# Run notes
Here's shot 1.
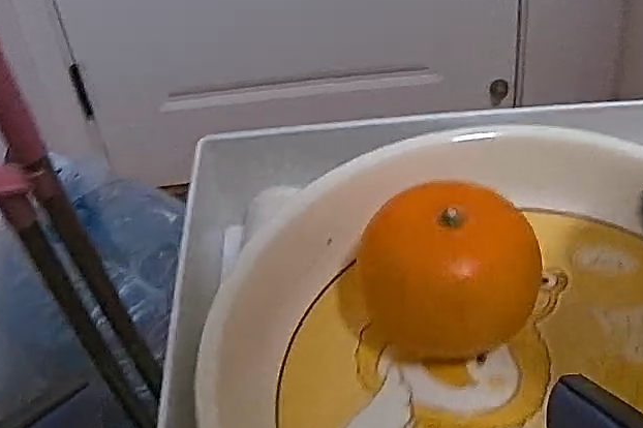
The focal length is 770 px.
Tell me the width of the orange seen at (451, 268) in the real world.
about 5.8 centimeters

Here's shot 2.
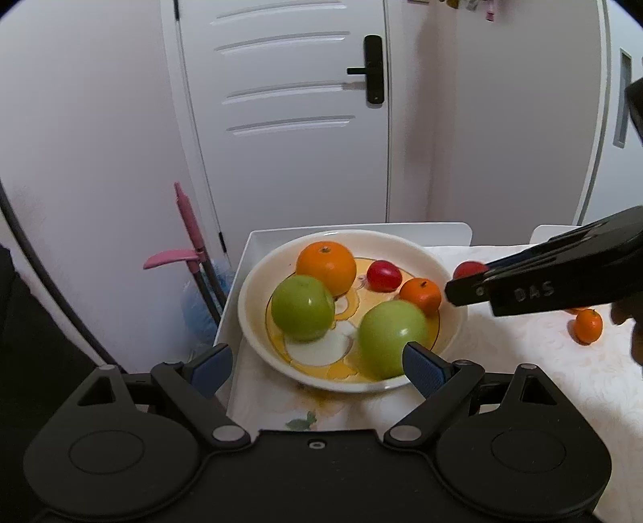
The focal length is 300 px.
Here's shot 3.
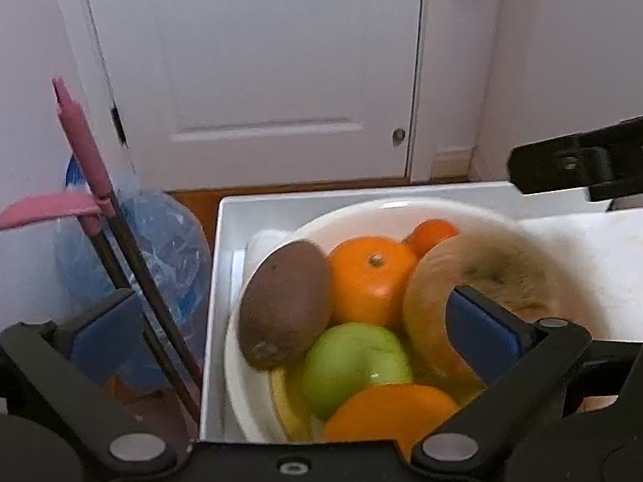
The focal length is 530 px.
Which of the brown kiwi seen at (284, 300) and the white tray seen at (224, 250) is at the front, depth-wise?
the brown kiwi

